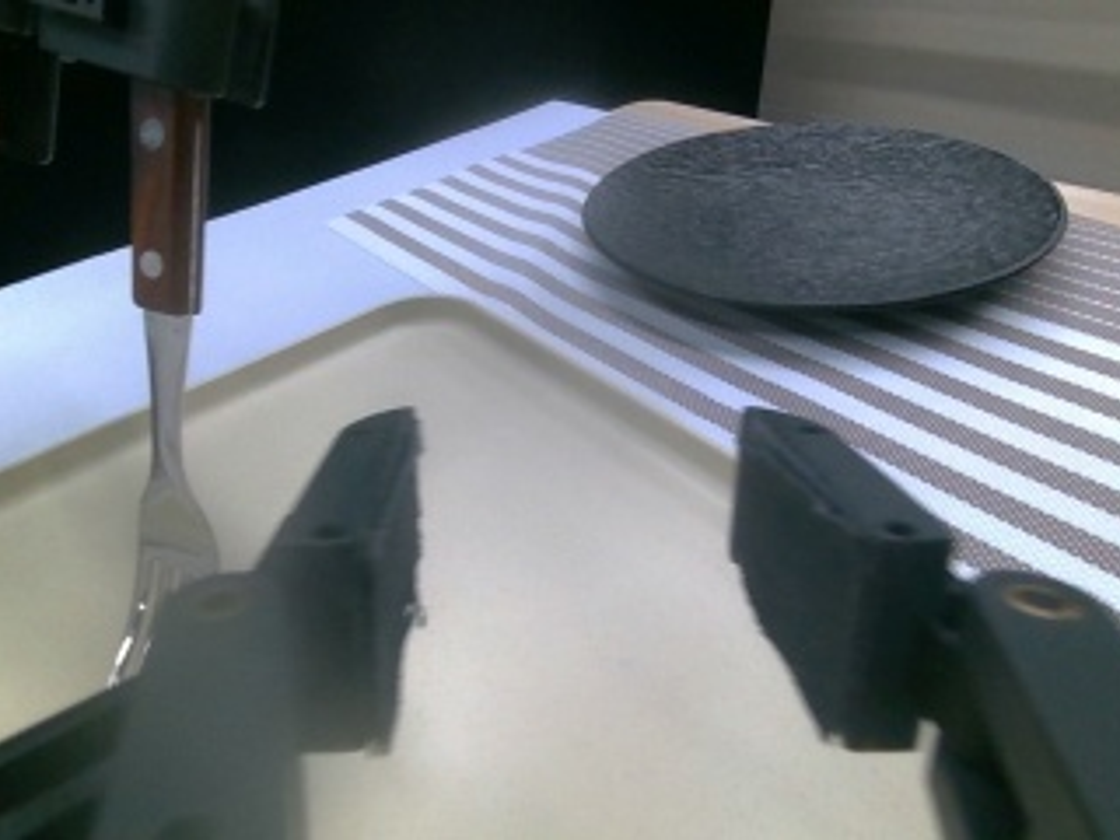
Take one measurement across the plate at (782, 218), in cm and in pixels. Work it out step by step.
Real size ≈ 20.0 cm
Opposite edges: (586, 217), (1065, 217)
Size in the image = 1065 - 586 = 479 px
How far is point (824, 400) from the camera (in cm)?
26.9
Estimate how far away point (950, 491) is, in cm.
22.9
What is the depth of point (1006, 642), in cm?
6.2
